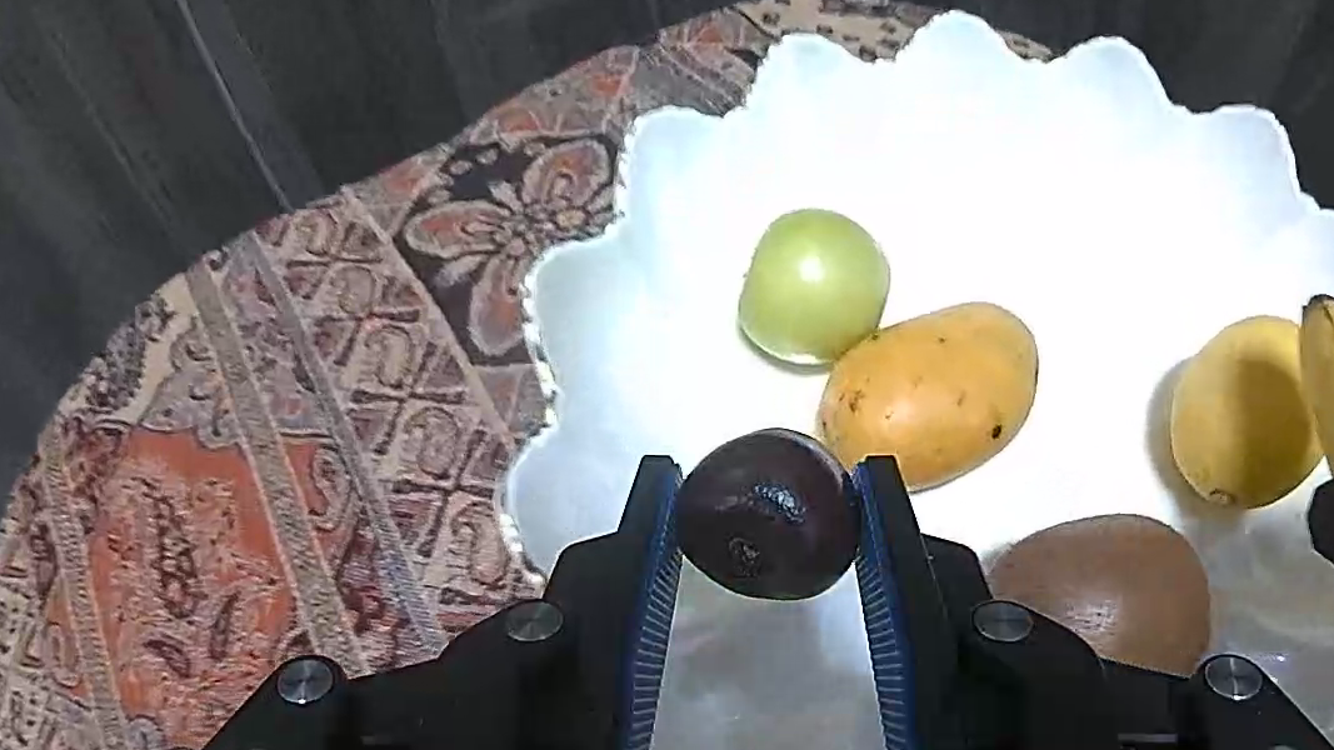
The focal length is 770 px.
<question>Width of the green fruit seen at [813, 294] greater than 8.8 cm? Write 1 for yes and 0 for no.</question>
<answer>0</answer>
<question>How far off is the dark round fruit seen at [764, 514] from the green fruit seen at [813, 294] (cm)?</question>
<answer>12.0 cm</answer>
<question>Which is closest to the camera between the green fruit seen at [813, 294] and the white scalloped bowl?</question>
<answer>the green fruit</answer>
<question>between the dark round fruit seen at [764, 514] and the yellow round fruit seen at [1244, 435] which is further from camera</question>
<answer>the yellow round fruit</answer>
